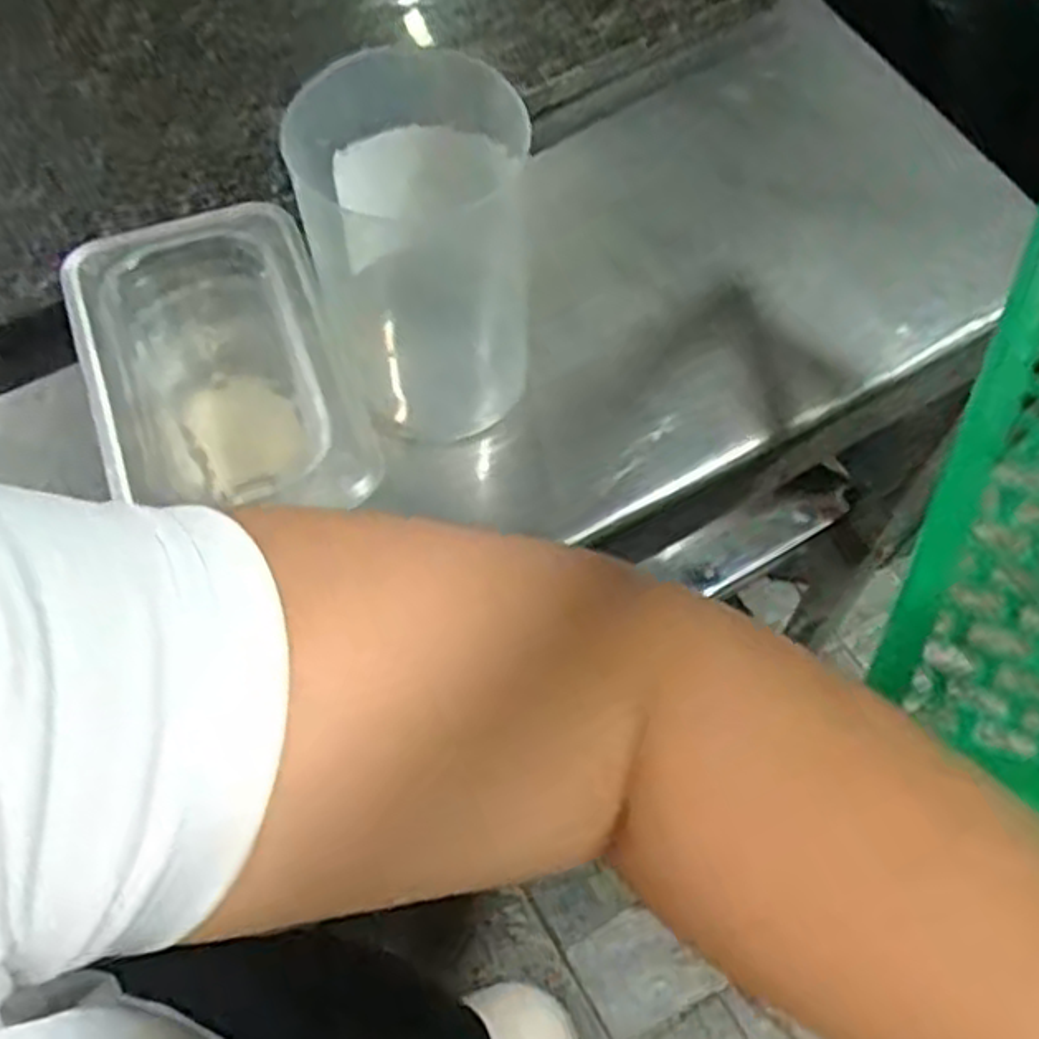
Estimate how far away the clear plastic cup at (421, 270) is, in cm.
50.6
